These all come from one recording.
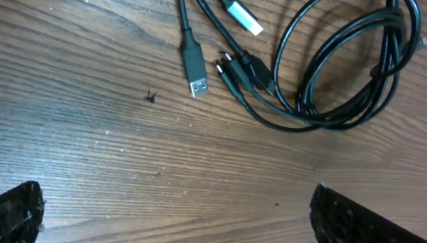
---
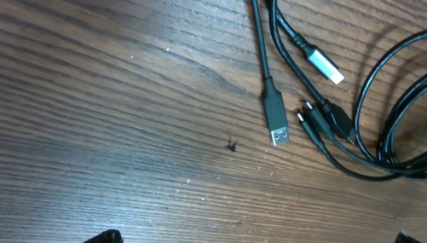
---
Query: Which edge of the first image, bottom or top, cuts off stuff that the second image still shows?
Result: Top.
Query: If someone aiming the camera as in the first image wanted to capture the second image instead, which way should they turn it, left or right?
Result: Left.
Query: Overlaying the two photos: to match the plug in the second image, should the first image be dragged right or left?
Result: Right.
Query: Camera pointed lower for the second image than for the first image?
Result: No.
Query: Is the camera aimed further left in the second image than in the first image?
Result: Yes.
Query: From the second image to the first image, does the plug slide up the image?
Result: Yes.
